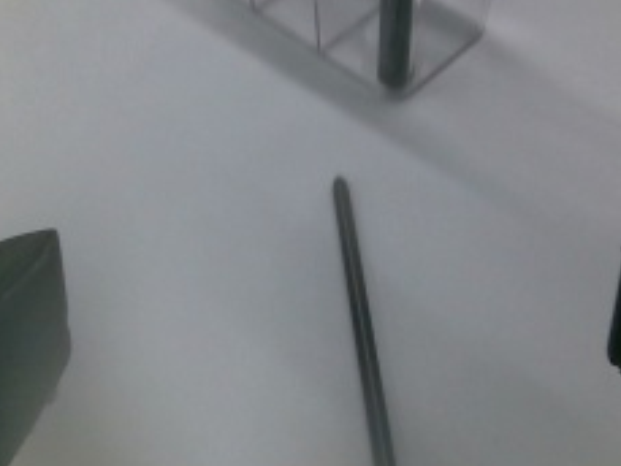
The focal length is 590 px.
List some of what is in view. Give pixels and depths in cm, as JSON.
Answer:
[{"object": "pencil", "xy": [362, 337], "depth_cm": 18.0}]

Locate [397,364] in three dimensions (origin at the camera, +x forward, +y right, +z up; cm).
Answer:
(17.7, 2.5, -3.9)

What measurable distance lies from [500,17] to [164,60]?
0.143m

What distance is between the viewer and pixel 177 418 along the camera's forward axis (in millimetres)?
172

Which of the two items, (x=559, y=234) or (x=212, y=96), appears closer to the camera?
(x=559, y=234)

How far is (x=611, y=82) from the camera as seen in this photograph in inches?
8.89

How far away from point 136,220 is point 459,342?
11.6 cm

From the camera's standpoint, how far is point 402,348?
17.9 centimetres

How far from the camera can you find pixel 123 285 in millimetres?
194

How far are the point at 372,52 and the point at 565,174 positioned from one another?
8.0 cm

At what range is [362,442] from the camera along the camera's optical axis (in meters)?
0.166

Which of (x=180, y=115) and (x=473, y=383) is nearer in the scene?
(x=473, y=383)

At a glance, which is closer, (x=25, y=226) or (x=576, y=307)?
(x=576, y=307)

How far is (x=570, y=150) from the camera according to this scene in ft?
0.694

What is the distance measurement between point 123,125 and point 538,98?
161mm

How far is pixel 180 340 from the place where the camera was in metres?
0.184

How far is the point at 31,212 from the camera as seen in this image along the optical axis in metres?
0.211

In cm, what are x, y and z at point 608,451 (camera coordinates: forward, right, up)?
(16.2, 8.0, -5.8)
